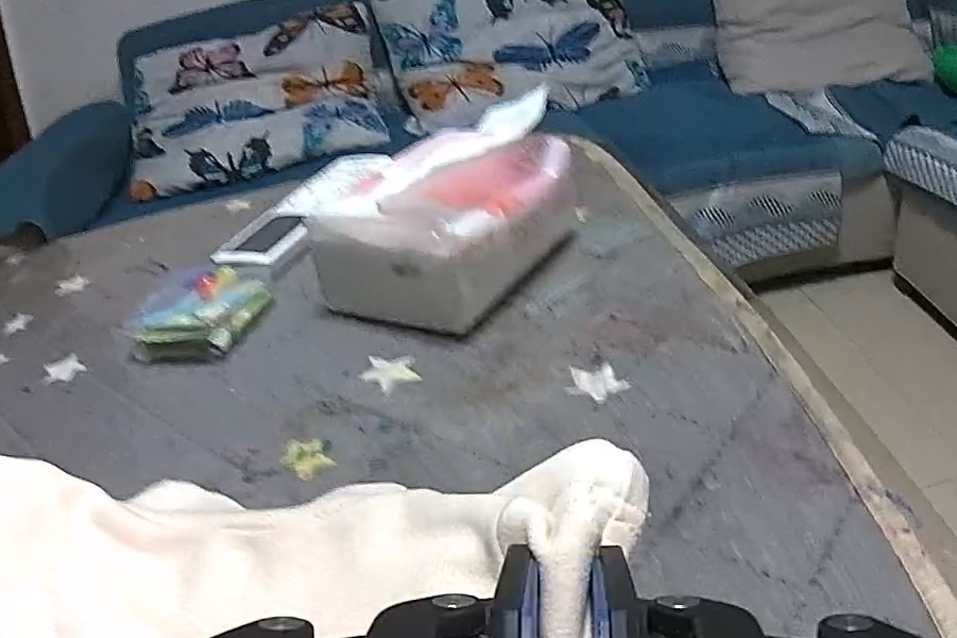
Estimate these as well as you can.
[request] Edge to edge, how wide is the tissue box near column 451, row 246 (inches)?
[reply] 2.7 inches
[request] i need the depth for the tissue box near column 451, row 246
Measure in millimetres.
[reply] 333 millimetres
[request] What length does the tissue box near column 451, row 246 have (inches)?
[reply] 5.4 inches
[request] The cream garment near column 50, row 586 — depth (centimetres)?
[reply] 19.4 centimetres
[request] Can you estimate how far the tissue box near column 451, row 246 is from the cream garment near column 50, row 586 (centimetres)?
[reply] 21.1 centimetres
